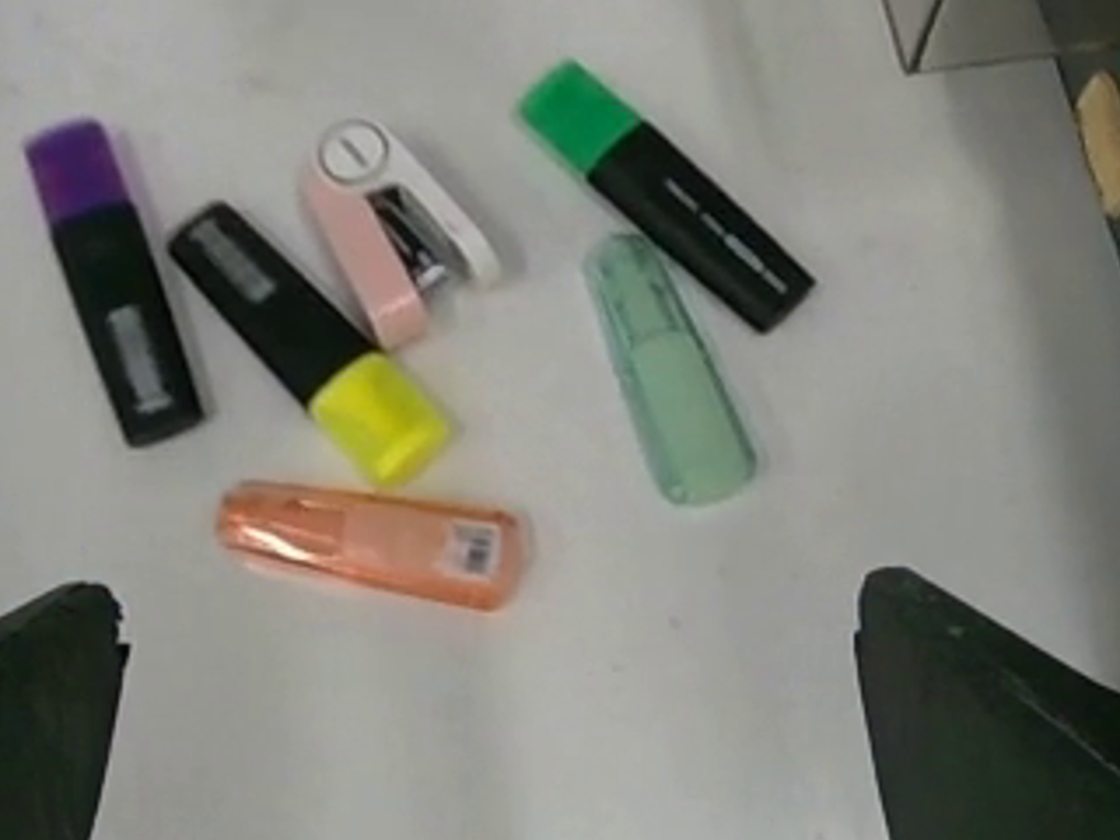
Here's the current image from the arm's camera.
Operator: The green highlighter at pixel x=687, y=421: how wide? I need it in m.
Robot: Around 0.026 meters across.
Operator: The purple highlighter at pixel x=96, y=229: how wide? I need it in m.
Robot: Around 0.025 meters across.
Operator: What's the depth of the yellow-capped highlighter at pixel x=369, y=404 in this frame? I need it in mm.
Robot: About 387 millimeters from the camera.
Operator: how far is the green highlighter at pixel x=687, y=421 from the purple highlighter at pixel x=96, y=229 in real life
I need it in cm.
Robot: It comes to 18.3 centimeters.
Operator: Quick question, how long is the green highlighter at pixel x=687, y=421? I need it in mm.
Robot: It's about 83 millimeters long.
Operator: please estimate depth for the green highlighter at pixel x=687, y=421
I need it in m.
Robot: Roughly 0.386 meters.
